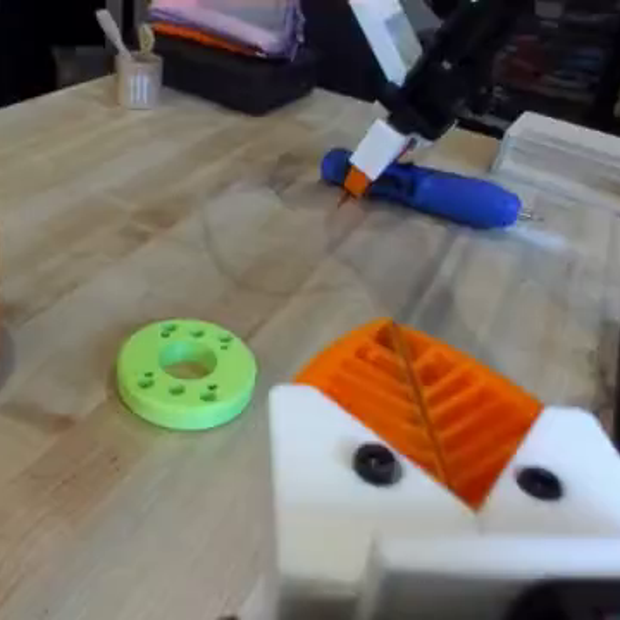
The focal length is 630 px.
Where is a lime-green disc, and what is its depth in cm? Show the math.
Location: (185, 369)
Edge pixels: (117, 374), (255, 374)
Span in the image = 255 - 117 = 138 px
Actual span ≈ 8.5 cm
Depth = focal length * actual span / span in the image = 630 * 8.5 / 138 = 38.8 cm
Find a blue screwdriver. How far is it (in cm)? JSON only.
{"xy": [469, 200], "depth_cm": 63.8}
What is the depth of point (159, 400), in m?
0.37
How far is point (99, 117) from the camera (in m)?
0.77
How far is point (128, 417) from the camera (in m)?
0.38
